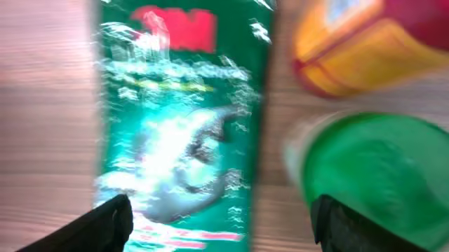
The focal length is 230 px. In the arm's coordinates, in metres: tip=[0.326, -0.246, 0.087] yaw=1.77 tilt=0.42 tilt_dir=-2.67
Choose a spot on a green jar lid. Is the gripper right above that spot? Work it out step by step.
Green jar lid: at (376, 164)
Going straight down, the gripper lands at: (236, 165)
Offset right in the image ≈ 0.064 m
Offset up in the image ≈ 0.019 m
Image right, in the arm's axes = (cos(yaw), sin(yaw)) = (cos(1.77), sin(1.77)) = (-0.198, 0.980)
Image up, in the arm's axes = (-sin(yaw), cos(yaw)) = (-0.980, -0.198)
Move = offset right * image right + offset up * image up = 0.064 * (-0.198, 0.980) + 0.019 * (-0.980, -0.198) = (-0.031, 0.059) m
Goal = tip + move = (0.326, -0.246) + (-0.031, 0.059) = (0.295, -0.187) m
Length of the move = sqrt((-0.031)^2 + 0.059^2) = 0.067 m
Lined up (within 0.02 m)? 0.067 >= 0.02, so no
